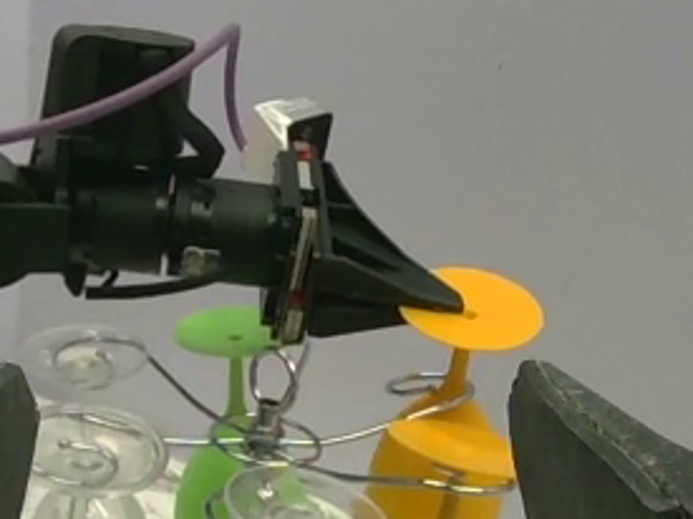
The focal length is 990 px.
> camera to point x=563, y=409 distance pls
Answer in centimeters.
12.0
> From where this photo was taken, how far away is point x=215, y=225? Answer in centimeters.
49.9
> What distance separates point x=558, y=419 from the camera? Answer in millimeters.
121
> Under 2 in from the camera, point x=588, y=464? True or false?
false
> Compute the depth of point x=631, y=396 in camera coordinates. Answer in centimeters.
82.5
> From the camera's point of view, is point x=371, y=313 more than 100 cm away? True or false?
false
